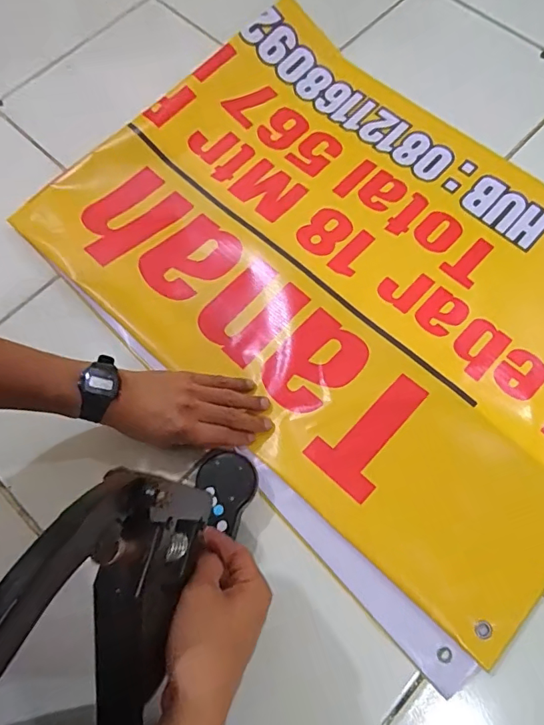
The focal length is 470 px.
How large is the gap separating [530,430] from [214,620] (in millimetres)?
361

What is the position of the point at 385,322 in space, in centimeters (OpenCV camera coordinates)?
(13.7, -4.6, 54.5)

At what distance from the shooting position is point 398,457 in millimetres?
475

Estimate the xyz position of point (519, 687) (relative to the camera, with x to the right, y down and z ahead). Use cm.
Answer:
(32.9, 43.1, 56.1)

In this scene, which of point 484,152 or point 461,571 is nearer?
point 461,571

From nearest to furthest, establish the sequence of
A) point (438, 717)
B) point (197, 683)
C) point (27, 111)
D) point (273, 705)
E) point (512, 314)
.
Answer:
point (197, 683) < point (273, 705) < point (512, 314) < point (438, 717) < point (27, 111)

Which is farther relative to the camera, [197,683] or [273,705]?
[273,705]

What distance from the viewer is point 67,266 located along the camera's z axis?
1.950ft

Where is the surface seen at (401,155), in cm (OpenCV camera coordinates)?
(17.8, -27.3, 63.0)

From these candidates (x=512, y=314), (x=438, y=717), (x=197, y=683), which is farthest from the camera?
(x=438, y=717)

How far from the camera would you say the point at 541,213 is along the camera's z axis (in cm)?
56.3

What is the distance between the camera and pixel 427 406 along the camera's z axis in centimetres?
48.9

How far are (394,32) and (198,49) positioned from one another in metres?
0.301

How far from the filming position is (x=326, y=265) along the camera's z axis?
1.895ft

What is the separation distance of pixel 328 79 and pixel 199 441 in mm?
551

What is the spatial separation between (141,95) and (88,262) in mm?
368

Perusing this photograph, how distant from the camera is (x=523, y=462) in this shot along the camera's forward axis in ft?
1.481

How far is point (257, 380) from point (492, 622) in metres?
0.340

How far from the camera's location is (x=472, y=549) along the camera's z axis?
42.9 cm

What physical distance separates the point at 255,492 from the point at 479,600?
0.239 metres

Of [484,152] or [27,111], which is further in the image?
[27,111]

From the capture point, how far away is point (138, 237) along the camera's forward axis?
625 millimetres

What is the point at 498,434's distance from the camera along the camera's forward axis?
46.9cm
